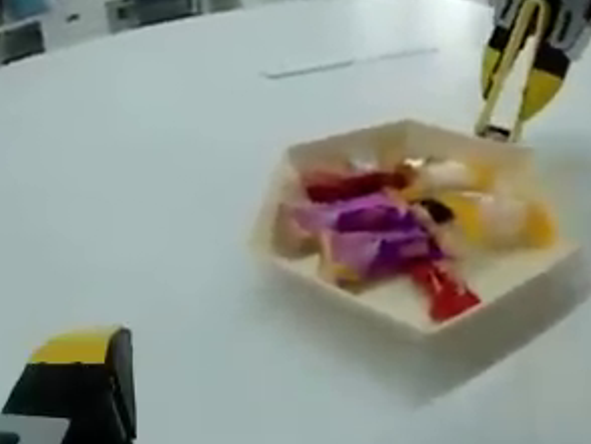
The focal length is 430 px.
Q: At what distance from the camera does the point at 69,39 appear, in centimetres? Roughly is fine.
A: 193 centimetres
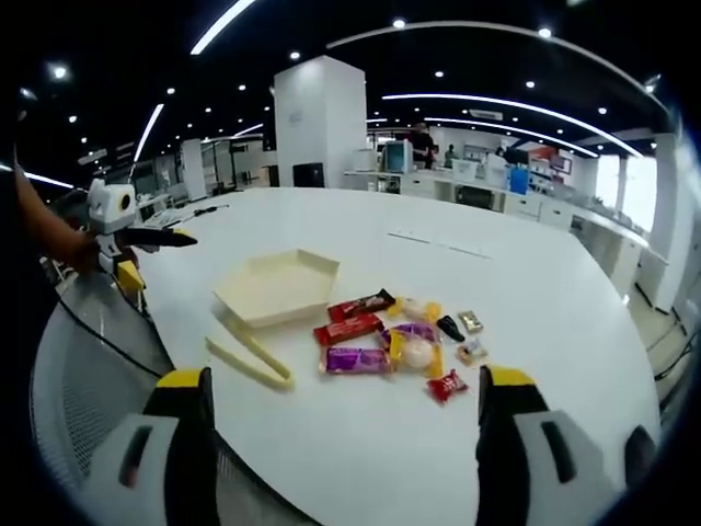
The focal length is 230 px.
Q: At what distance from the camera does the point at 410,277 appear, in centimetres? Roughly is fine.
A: 42 centimetres
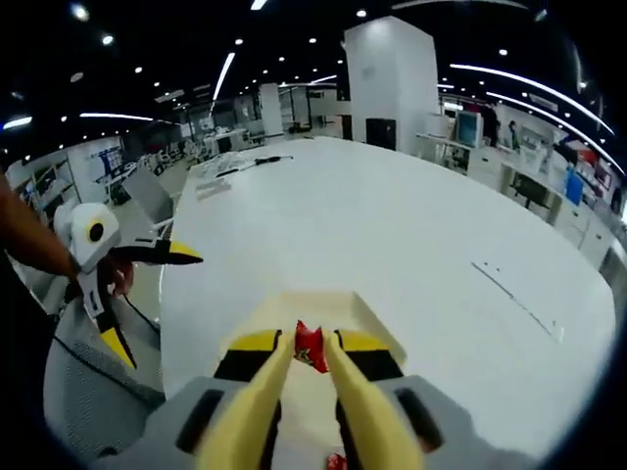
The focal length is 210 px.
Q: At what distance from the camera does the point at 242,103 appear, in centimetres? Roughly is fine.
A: 522 centimetres
